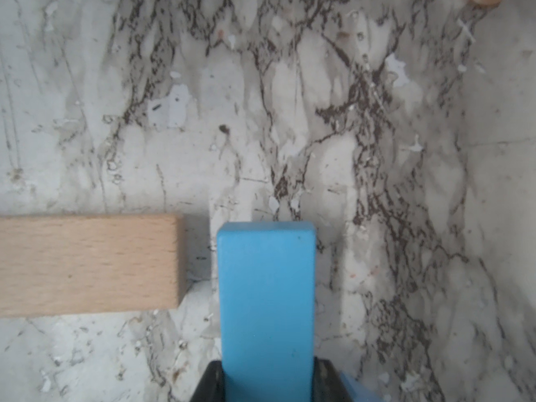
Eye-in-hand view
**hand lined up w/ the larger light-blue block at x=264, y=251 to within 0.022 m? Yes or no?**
No

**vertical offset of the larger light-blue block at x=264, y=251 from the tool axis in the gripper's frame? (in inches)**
up by 1.7

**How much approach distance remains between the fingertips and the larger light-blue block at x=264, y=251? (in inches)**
0.3

